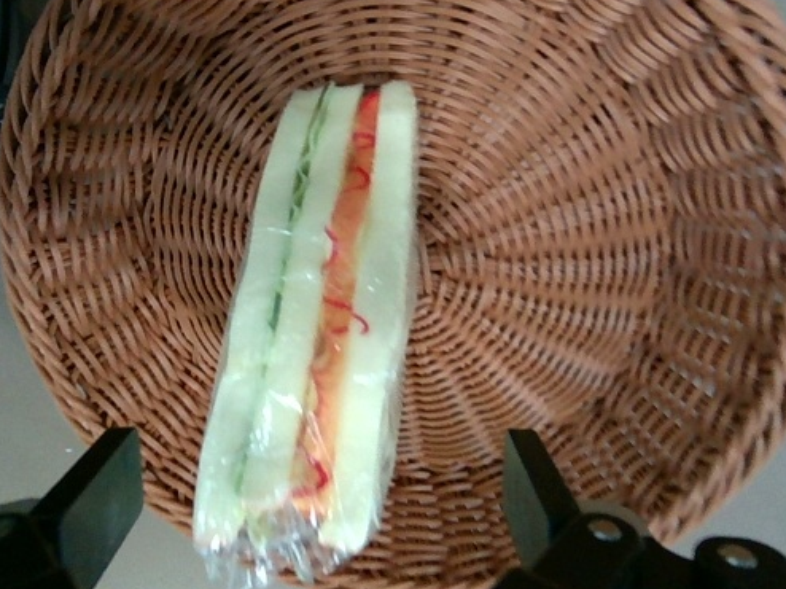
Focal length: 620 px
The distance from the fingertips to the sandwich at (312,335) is 0.03 meters.
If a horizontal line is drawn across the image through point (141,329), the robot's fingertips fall below it.
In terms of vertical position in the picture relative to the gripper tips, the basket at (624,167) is further up.
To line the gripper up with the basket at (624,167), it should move 0.11 meters right and 0.07 meters up.
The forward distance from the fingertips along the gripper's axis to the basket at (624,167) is 0.08 meters.
